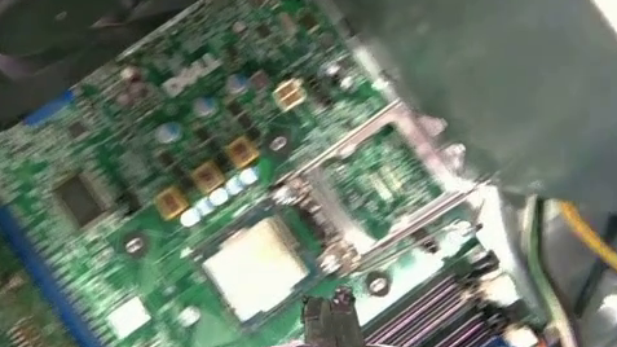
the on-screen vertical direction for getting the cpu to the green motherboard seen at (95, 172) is up
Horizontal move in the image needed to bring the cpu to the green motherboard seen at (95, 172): left.
